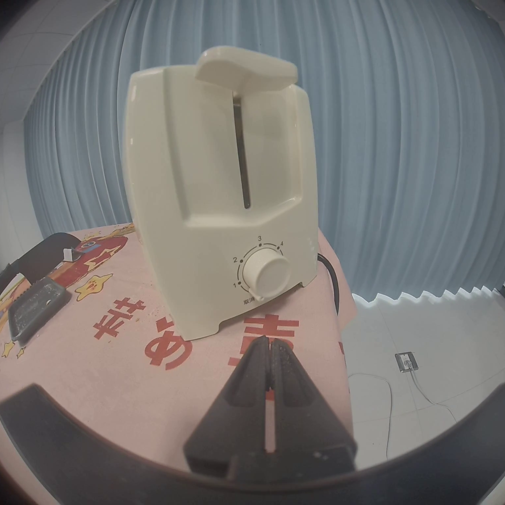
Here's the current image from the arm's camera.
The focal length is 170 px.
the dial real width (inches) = 1.2
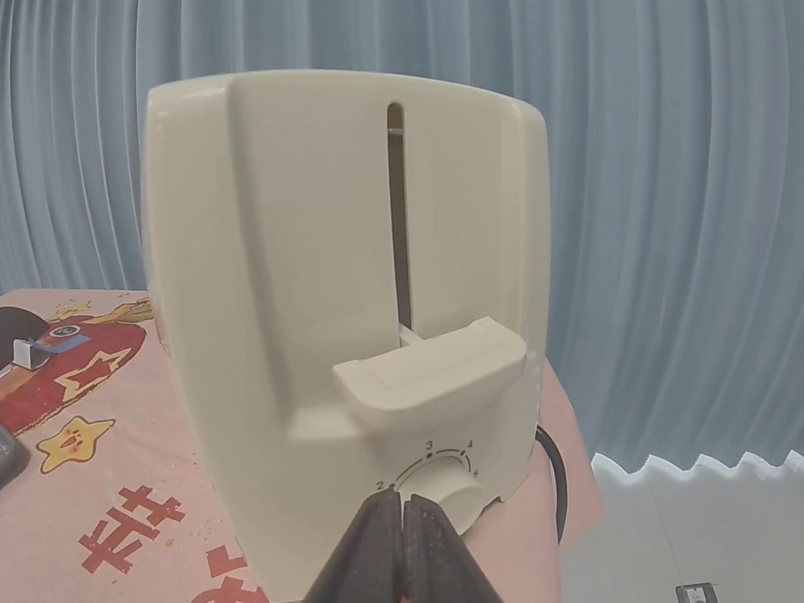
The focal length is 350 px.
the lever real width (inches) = 0.9
